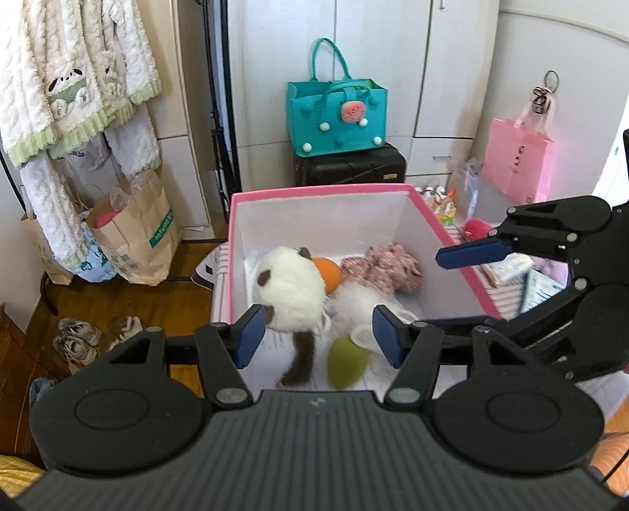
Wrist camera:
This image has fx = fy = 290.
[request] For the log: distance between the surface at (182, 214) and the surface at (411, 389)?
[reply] 1.318 m
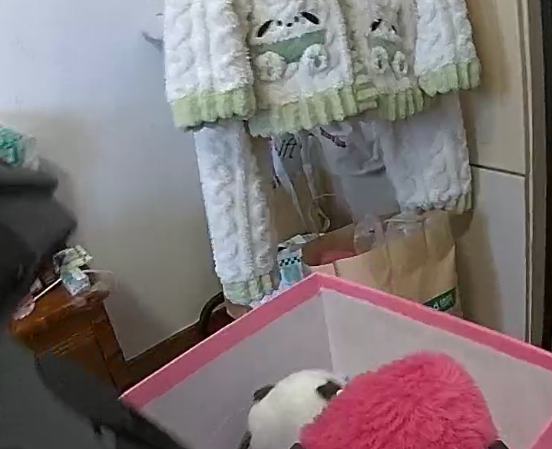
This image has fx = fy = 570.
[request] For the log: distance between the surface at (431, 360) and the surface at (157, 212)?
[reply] 1.429 m
